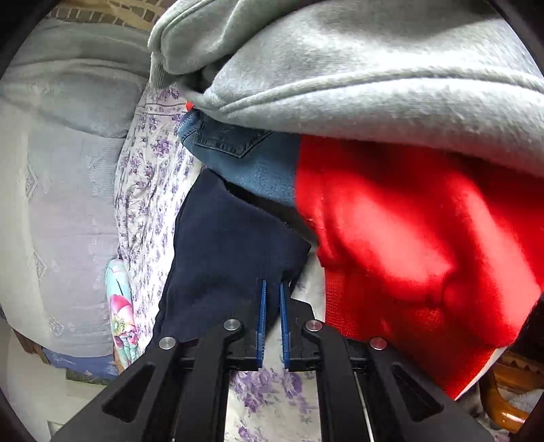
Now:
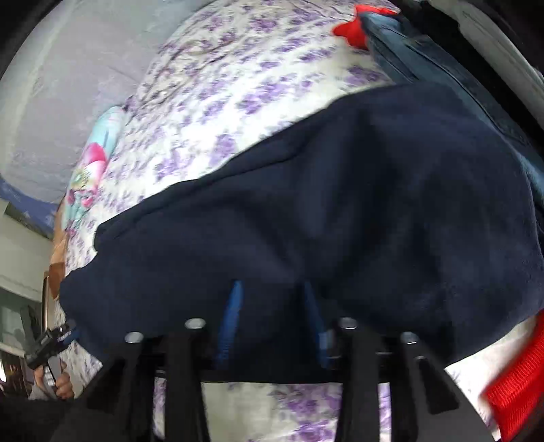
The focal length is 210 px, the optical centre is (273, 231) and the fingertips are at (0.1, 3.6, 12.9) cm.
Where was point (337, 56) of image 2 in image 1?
[195, 162]
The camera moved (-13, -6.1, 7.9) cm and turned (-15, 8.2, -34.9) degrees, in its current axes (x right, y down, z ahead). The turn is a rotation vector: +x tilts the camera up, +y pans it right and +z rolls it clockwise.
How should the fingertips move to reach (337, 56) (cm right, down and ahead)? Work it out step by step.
Match in image 1: (195, 162)
Lens distortion: too large to triangulate
Depth by eye ≈ 17.9 cm
Right of the camera ≈ 7.8 cm
Down from the camera ≈ -21.2 cm
Offset = (right, down, depth) − fingertips = (7.8, -21.2, 17.9) − (0.1, 3.6, 12.9) = (7.7, -24.8, 5.0) cm
Between the fingers? no
